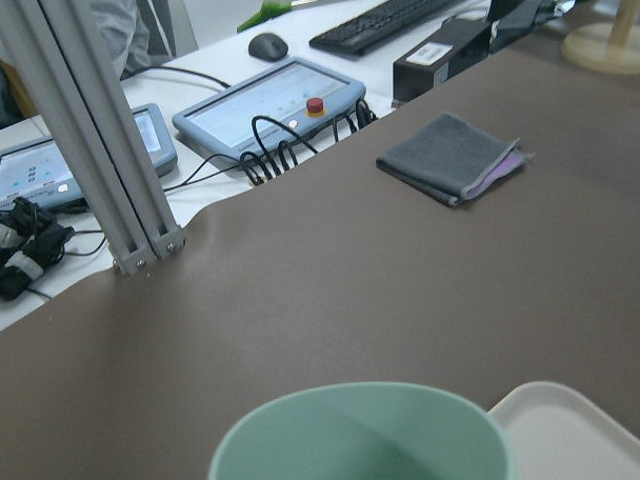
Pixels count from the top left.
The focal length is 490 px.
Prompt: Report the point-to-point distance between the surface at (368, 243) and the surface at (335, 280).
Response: about 56mm

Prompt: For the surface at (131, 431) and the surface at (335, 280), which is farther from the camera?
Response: the surface at (335, 280)

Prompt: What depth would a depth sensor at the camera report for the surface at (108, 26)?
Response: about 1010mm

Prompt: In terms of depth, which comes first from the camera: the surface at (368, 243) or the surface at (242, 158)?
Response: the surface at (368, 243)

